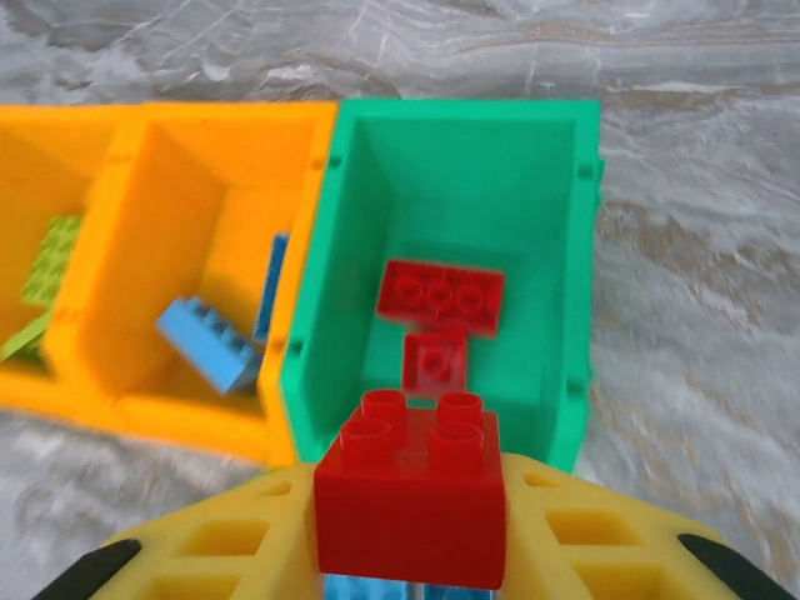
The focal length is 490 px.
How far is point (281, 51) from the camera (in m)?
0.361
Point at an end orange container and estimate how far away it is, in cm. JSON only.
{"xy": [184, 190], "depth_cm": 29.5}
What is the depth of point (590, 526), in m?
0.071
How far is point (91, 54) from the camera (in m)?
0.409
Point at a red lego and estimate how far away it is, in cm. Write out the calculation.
Location: (409, 493)
Edges: (315, 485), (503, 491)
Size in pixels = √((503 − 315)² + (491 − 485)²) = 188 px
Physical size ≈ 3.0 cm
Depth = focal length × physical size ÷ size in pixels = 490 × 3.0 ÷ 188 = 7.8 cm
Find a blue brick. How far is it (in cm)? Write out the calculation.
Location: (206, 340)
Edges: (192, 363), (230, 325)
Size in pixels = √((230 − 192)² + (363 − 325)²) = 54 px
Physical size ≈ 2.9 cm
Depth = focal length × physical size ÷ size in pixels = 490 × 2.9 ÷ 54 = 26.3 cm
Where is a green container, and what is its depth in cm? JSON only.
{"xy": [488, 184], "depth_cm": 25.8}
